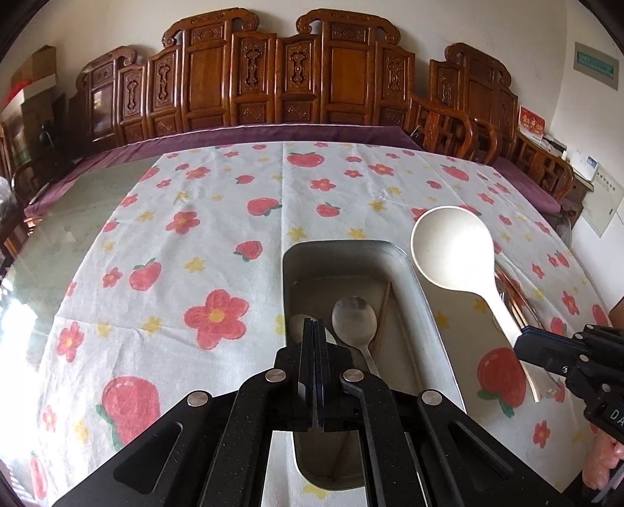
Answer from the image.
**Question:** What's the distance from my viewpoint to pixel (250, 185)? Use a full sentence.
**Answer:** In this image, the depth of pixel (250, 185) is roughly 42.1 centimetres.

**Question:** How far is pixel (149, 248) from where the picture was taken? Use a full sentence.
**Answer:** Pixel (149, 248) sits 30.1 centimetres from the camera.

**Question:** What is the distance between the camera and pixel (290, 284)? Use a full sentence.
**Answer:** Pixel (290, 284) has a depth from the camera of 25.6 centimetres.

